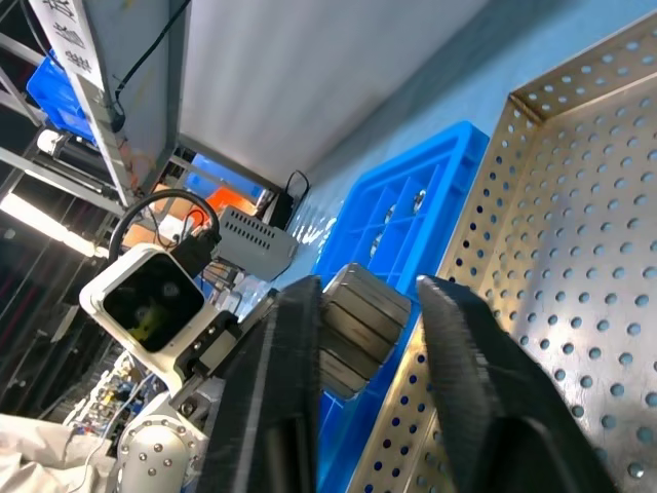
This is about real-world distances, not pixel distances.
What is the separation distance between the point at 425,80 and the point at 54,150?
41.04 inches

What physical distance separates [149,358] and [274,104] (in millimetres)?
858

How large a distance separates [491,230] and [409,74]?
1.697ft

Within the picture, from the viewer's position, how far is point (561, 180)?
280 millimetres

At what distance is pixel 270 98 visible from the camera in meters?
0.942

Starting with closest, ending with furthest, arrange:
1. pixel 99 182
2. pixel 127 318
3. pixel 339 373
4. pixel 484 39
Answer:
1. pixel 339 373
2. pixel 127 318
3. pixel 484 39
4. pixel 99 182

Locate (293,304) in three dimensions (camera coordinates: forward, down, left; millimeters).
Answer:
(83, 11, 7)

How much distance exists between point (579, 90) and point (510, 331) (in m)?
0.180

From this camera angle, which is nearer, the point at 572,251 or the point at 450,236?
the point at 572,251

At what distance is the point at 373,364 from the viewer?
0.406 ft

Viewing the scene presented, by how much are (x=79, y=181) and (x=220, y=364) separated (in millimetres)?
1218

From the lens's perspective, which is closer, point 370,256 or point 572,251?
point 572,251

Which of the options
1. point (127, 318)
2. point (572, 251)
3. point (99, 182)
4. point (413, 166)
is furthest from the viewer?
point (99, 182)

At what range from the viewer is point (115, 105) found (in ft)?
2.033

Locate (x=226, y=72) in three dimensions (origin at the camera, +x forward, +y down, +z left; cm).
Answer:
(91.2, -40.2, 23.0)

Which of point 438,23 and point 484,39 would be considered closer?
point 484,39

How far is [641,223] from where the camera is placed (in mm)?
213

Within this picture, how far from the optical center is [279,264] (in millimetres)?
871

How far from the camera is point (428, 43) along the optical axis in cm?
64.7

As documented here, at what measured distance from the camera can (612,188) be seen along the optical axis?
0.238m

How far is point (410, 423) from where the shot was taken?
266mm

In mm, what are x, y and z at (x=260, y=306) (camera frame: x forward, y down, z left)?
(213, 30, 35)

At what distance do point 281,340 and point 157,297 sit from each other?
151mm
